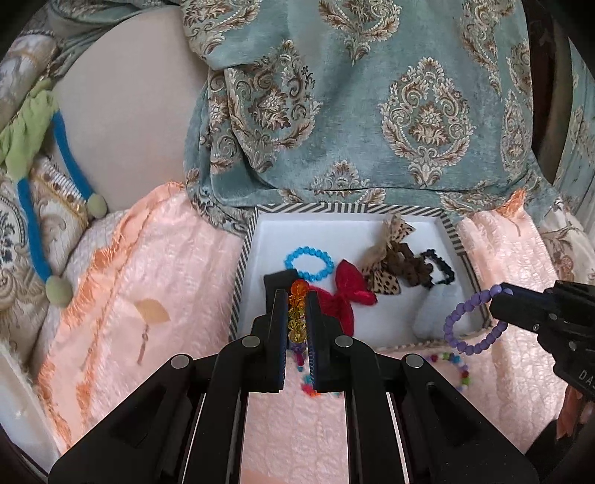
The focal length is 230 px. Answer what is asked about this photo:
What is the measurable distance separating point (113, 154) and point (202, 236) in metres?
0.371

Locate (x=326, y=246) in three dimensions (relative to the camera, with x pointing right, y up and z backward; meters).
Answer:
(0.049, -0.004, -0.347)

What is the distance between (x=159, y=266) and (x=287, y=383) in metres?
0.271

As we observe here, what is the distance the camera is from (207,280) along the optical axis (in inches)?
12.05

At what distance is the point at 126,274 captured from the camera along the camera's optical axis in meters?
0.318

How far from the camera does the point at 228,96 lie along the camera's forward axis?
0.300 metres

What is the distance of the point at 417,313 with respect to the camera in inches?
10.44

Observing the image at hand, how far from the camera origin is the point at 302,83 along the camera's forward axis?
1.042ft

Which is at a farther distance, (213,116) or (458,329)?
(213,116)

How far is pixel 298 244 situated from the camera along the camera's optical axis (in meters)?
0.352

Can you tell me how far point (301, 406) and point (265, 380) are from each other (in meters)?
0.185

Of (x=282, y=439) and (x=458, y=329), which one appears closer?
(x=282, y=439)

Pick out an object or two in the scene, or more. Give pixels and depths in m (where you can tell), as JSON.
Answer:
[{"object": "peach bedspread", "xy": [167, 279], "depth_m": 0.320}, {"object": "teal patterned blanket", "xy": [372, 112], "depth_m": 0.345}, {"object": "striped tray", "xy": [245, 261], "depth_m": 0.310}, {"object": "leopard bow", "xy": [385, 282], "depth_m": 0.299}, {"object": "blue bead bracelet", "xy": [309, 263]}, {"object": "black scrunchie", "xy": [441, 267], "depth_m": 0.304}]

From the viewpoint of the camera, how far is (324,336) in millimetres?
82

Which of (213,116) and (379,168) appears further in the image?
(379,168)

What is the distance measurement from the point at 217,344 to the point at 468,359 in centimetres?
32.3

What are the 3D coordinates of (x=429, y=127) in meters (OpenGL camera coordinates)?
(0.260, 0.224, -0.345)

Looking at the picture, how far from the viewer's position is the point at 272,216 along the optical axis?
0.379 m
